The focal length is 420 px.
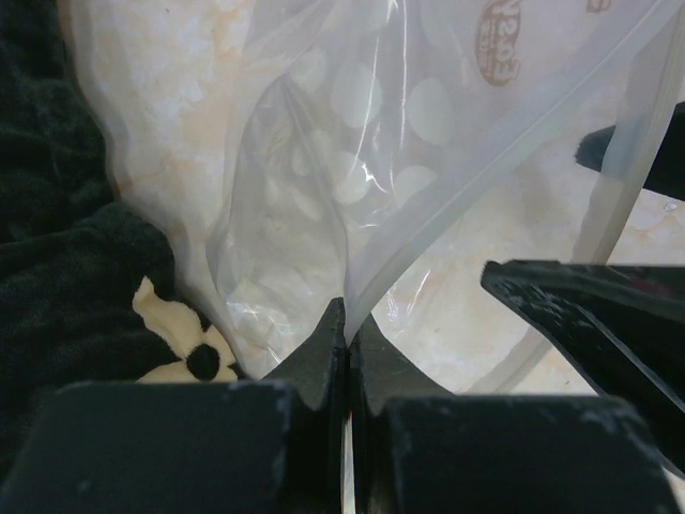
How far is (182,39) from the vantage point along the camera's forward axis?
0.332 metres

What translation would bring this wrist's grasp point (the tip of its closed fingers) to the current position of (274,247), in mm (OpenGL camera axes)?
(-60, 27, -186)

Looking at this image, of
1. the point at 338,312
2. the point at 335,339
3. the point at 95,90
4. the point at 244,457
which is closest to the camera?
the point at 244,457

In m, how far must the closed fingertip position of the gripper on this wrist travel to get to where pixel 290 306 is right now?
0.201

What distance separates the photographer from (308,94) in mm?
317

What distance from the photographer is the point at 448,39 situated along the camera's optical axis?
306 millimetres

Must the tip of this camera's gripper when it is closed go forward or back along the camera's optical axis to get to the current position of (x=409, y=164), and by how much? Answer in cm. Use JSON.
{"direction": "forward", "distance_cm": 17.1}

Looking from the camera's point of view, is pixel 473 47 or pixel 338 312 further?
pixel 473 47

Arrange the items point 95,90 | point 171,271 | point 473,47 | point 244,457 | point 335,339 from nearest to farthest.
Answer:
point 244,457 → point 335,339 → point 473,47 → point 171,271 → point 95,90

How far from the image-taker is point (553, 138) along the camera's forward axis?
0.978ft

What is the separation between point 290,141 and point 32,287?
0.195 meters

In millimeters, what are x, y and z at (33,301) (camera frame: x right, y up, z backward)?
(-186, -26, -245)

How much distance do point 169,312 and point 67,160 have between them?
0.130m

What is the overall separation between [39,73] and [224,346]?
0.793ft

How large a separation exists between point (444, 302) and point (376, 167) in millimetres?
117

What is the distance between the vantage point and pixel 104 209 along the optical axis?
12.34 inches

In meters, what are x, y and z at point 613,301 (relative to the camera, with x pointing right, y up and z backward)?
(0.067, -0.011, -0.104)

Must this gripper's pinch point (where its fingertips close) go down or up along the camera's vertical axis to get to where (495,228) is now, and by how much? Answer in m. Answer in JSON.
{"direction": "up", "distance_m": 0.041}

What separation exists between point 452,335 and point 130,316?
0.781 feet

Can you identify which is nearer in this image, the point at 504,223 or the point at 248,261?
the point at 504,223

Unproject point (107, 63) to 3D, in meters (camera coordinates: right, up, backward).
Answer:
(-0.200, 0.161, -0.344)

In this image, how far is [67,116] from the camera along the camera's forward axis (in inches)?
11.68

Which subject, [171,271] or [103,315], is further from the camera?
[171,271]

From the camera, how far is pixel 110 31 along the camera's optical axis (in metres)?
0.340

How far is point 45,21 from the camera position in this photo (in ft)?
0.980

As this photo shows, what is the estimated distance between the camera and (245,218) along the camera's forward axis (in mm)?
337

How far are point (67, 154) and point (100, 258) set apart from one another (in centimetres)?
8.3
